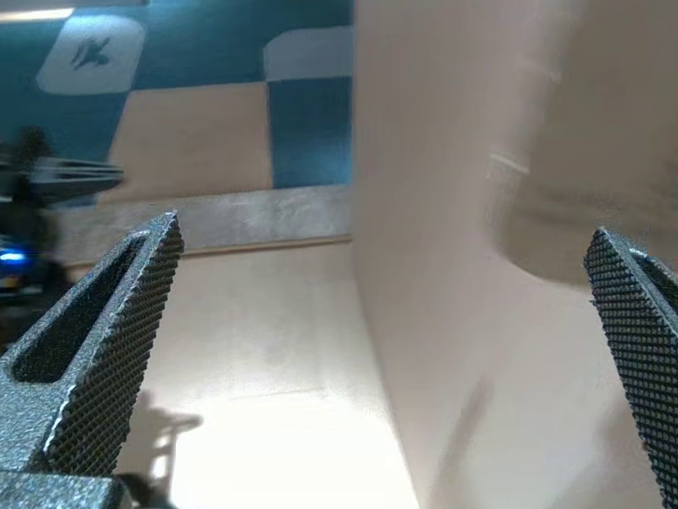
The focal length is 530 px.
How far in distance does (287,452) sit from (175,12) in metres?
1.969

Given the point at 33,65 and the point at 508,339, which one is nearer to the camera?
the point at 508,339

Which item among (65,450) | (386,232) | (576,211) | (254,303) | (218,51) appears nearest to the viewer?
(65,450)

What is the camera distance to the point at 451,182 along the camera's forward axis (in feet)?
1.775

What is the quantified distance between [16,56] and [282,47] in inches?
41.52

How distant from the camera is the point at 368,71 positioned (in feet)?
2.805

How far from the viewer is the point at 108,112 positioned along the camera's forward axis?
5.790 feet

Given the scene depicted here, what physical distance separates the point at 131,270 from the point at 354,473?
98.0cm

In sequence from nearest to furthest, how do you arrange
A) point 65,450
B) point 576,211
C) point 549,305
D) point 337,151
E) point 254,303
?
point 65,450 < point 576,211 < point 549,305 < point 254,303 < point 337,151

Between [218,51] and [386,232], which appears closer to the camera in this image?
[386,232]

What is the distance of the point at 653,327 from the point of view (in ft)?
0.290

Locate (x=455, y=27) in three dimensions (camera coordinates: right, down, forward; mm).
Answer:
(104, -203, 477)

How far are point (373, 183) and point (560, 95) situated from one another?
2.538 ft

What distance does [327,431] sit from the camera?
40.79 inches

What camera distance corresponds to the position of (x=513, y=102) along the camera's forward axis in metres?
0.389

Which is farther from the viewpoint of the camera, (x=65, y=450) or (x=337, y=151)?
(x=337, y=151)

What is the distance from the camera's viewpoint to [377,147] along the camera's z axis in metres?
0.870

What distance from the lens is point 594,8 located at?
0.151m

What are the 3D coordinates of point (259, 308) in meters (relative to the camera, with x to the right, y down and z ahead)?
(-0.187, 0.127, 1.232)

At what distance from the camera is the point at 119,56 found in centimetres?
202.3

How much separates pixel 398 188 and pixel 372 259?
28.7 cm

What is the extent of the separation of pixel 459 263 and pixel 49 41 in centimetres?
223.7

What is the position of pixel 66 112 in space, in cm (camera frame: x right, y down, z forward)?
(-91.8, -47.7, 177.6)
